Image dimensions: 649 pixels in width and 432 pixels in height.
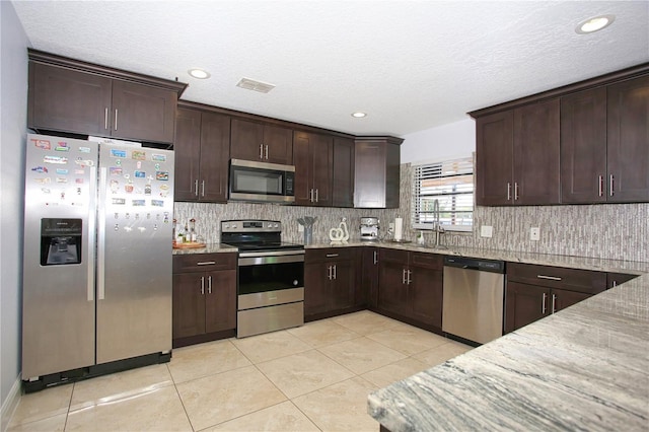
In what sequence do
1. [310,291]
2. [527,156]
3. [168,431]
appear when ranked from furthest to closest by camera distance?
1. [310,291]
2. [527,156]
3. [168,431]

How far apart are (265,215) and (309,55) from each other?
2.27 metres

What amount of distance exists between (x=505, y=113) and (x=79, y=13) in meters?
3.54

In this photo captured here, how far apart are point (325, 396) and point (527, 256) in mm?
2215

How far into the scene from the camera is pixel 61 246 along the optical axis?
93.9 inches

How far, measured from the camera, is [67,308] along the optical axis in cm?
240

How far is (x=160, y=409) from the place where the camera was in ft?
6.99

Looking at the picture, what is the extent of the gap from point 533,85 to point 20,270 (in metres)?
4.26

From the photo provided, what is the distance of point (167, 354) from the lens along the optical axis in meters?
2.81

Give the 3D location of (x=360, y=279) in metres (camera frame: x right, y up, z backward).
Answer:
(0.48, -0.84, -4.32)

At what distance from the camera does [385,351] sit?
3.11 meters

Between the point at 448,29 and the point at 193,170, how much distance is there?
2660mm

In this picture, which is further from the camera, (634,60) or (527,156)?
(527,156)

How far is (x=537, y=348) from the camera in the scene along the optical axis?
865mm

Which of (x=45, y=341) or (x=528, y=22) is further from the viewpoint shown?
(x=45, y=341)

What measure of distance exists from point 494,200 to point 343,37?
2274mm

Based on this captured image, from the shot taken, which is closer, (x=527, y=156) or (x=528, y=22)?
(x=528, y=22)

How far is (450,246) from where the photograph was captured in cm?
395

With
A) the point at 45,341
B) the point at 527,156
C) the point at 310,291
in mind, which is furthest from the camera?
the point at 310,291

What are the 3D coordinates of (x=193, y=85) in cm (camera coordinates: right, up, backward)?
(-120, 119, -299)

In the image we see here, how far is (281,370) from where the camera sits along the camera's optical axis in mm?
2693

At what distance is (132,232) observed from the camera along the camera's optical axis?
262cm

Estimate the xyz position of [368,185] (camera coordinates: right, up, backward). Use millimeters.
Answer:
(622, 436, -4609)
